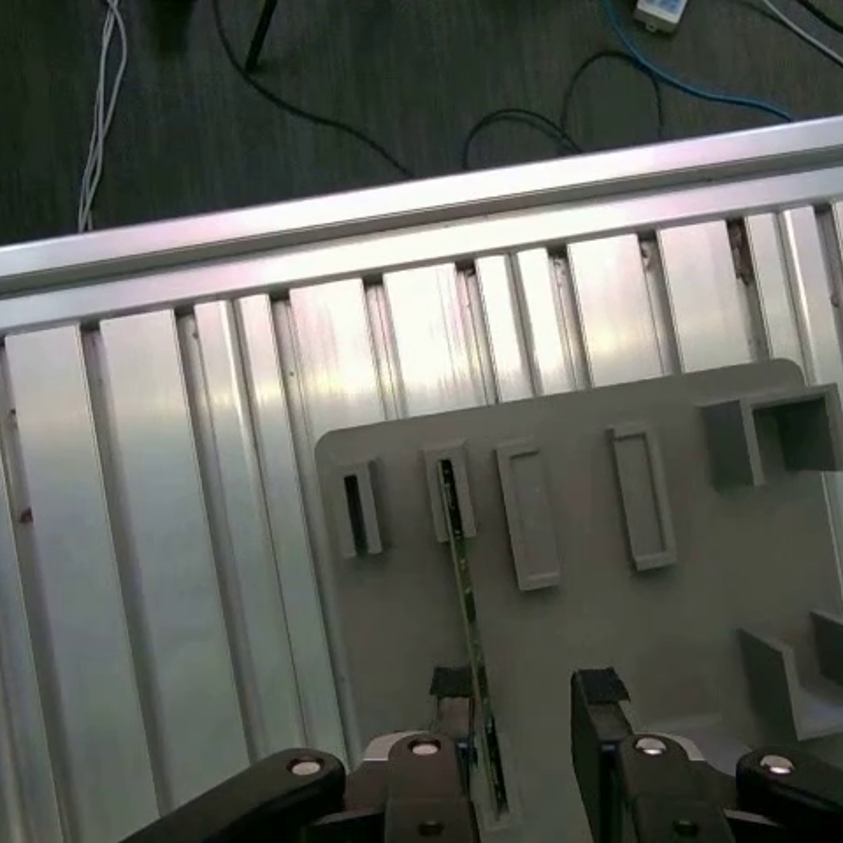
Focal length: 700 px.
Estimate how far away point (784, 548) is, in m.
0.29
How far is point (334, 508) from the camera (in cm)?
26.8
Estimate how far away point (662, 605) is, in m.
0.29
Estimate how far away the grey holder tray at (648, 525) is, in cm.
29.2
